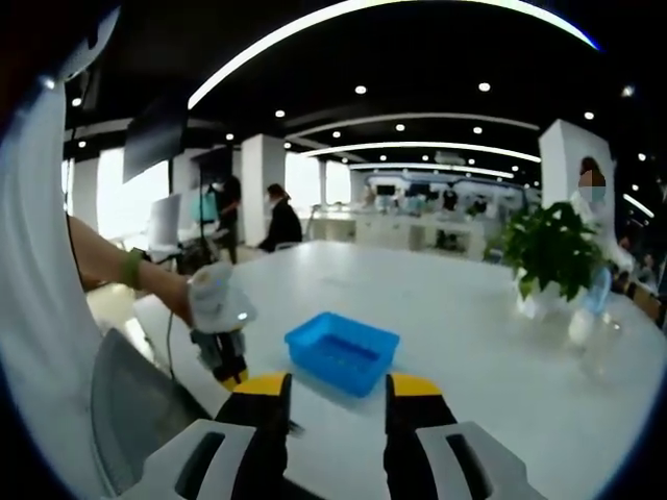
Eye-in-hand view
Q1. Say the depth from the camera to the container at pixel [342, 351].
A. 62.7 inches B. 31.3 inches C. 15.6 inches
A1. C

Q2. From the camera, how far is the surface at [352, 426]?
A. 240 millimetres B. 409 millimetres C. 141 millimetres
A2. A

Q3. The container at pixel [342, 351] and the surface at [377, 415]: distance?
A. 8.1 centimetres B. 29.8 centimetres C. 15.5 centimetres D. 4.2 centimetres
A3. C

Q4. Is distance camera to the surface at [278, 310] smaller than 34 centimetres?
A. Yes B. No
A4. B

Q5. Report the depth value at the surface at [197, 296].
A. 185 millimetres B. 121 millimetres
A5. A

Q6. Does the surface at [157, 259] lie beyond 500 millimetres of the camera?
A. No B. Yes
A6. B

